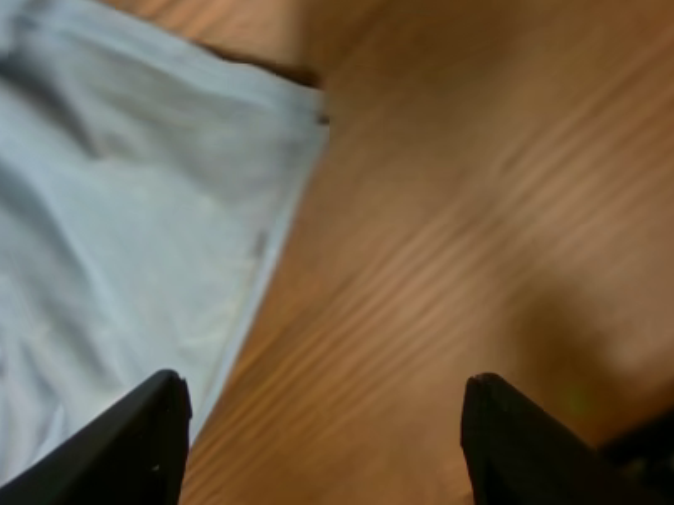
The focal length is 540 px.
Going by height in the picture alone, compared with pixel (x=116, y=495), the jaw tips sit higher.
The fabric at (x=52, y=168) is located 22 centimeters from the end effector's fingertips.
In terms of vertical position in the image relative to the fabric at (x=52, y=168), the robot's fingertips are further down.
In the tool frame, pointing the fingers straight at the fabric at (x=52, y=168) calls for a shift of 13 centimeters to the left and 2 centimeters down.
